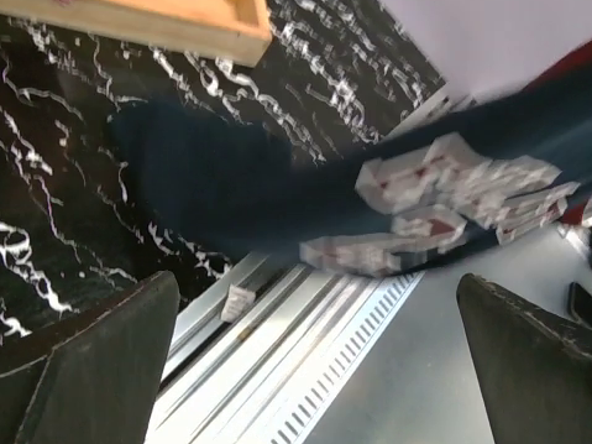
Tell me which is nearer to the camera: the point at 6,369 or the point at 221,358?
the point at 6,369

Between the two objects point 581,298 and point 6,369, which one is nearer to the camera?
point 6,369

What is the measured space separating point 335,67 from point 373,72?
7.7 cm

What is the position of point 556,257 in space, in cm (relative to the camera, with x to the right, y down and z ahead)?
(45.4, 6.3, 80.7)

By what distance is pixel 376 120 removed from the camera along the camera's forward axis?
0.716 metres

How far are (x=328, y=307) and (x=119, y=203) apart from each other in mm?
244

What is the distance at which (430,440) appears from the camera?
53.2 cm

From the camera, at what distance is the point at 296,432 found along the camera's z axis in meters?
0.464

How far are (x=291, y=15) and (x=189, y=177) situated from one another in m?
0.342

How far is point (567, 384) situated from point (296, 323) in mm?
441

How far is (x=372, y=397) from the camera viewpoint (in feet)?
1.708

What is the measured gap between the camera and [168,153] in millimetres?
519

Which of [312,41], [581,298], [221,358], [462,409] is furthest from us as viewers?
[581,298]

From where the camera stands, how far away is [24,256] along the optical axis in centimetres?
41.6

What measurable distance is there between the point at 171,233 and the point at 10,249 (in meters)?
0.136

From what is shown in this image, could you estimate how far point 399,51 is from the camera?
82.5cm

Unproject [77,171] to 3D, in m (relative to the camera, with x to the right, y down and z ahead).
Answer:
(-0.206, -0.048, 0.467)

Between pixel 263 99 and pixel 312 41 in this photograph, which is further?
pixel 312 41

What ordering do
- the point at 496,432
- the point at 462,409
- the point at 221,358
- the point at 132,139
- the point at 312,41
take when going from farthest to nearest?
the point at 312,41 → the point at 462,409 → the point at 132,139 → the point at 221,358 → the point at 496,432

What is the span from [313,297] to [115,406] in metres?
0.436

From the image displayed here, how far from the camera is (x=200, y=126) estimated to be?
554 millimetres

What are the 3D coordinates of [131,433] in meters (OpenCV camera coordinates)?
(-0.039, 0.050, 0.116)

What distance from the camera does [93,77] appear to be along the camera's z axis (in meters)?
0.516
